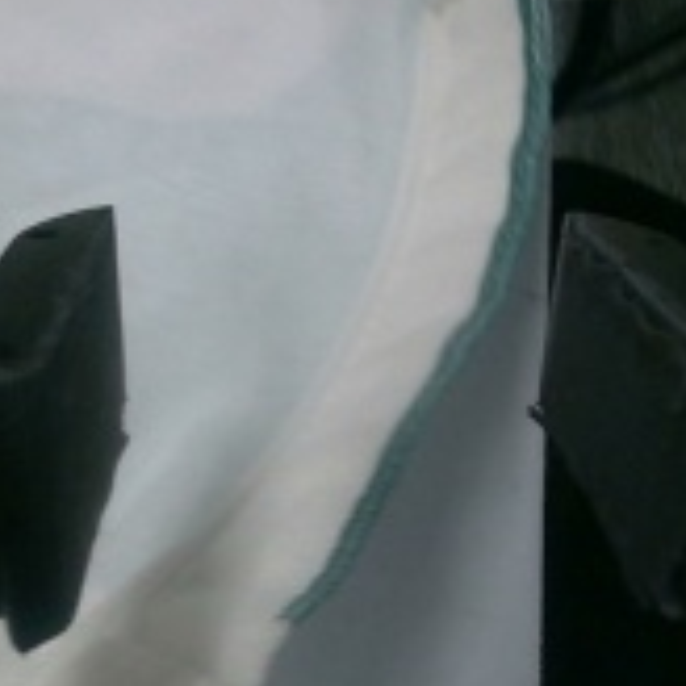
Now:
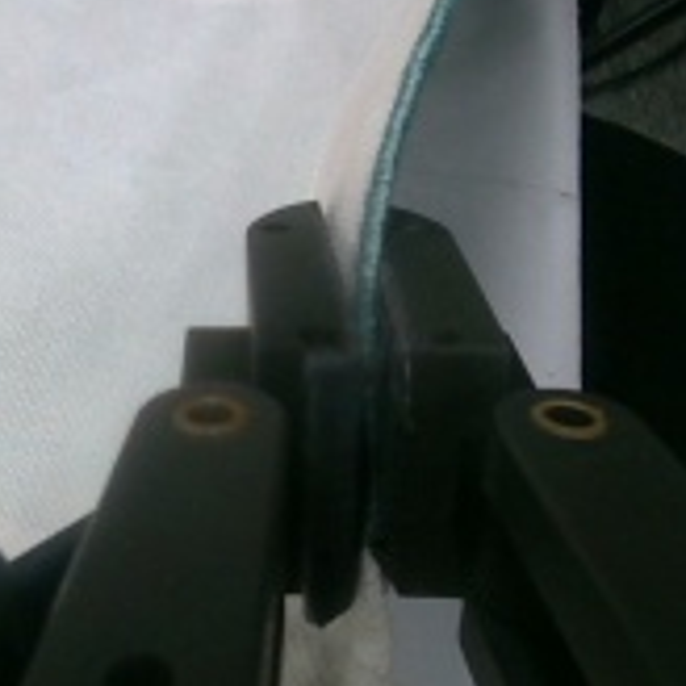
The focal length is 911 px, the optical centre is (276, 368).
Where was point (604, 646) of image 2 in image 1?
on the gripper
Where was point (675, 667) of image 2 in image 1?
on the gripper
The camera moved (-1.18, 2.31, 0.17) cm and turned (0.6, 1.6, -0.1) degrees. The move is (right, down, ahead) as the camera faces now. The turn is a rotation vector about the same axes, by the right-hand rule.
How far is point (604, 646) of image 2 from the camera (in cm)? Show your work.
In image 1: it moves with the camera, so can't triangulate
Estimated depth: about 6.1 cm
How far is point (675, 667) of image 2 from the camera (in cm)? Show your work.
In image 1: it moves with the camera, so can't triangulate
Estimated depth: about 5.5 cm
